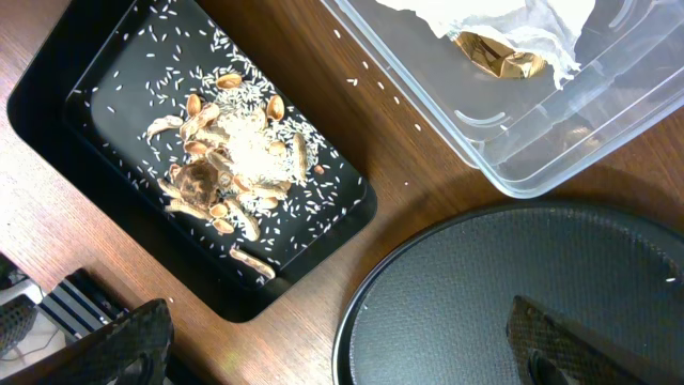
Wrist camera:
Operator: From where this photo was taken, how far away is the shallow black tray at column 81, row 135?
A: 117.5 inches B: 26.6 inches C: 12.7 inches D: 55.9 inches
Robot: C: 12.7 inches
Operator: do i go right to grab the shallow black tray at column 81, row 135?
A: No B: Yes
Robot: A: No
